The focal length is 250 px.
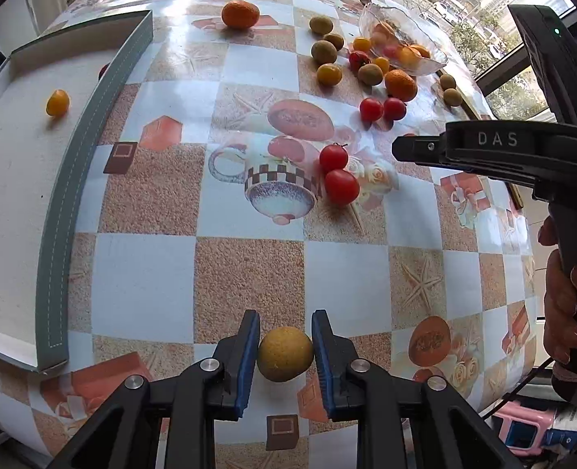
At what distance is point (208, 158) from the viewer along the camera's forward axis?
15.5 cm

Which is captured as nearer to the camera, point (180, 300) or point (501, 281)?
point (180, 300)

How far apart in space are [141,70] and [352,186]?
0.202 meters

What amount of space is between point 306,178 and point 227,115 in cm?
7.5

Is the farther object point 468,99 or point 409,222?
point 468,99

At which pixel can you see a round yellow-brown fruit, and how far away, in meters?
(284, 354), 0.100 meters

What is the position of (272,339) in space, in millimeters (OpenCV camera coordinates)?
(-7, 46, 105)

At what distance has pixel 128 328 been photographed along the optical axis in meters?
0.117

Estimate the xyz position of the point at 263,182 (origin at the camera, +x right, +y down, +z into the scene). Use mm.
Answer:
(-16, -34, 162)

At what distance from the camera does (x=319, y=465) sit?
0.116 meters

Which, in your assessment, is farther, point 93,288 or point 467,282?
point 467,282

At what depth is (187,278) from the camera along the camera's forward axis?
0.135 meters

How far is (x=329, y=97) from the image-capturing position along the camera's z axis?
0.199 meters

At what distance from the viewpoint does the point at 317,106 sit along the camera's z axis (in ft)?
0.630

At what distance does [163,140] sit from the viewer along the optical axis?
149mm

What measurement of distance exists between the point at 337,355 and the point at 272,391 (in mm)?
71

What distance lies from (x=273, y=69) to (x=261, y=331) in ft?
0.693

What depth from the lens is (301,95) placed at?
0.191 m
